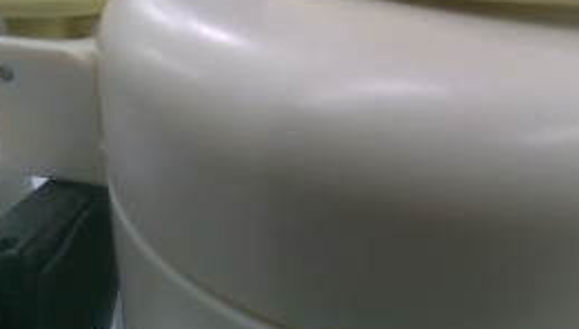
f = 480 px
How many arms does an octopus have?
An octopus has eight arms.
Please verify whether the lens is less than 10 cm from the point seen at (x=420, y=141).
yes
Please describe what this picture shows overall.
A smooth, glossy, off-white object with a rounded shoulder fills most of this close-up view. A pale flat piece with a small dark spot and a black part sit at the left side, and some yellowish areas show along the top edge. What the main object is can't be told for sure from this close.
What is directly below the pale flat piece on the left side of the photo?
A black part is directly below the pale flat piece.
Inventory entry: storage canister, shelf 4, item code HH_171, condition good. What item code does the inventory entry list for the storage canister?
The listed item code is HH_171.
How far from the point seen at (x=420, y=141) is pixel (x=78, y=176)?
5.4 cm
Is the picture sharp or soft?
The picture is rather soft and blurry, with little fine detail.
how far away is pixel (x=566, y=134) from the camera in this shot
3.9 cm
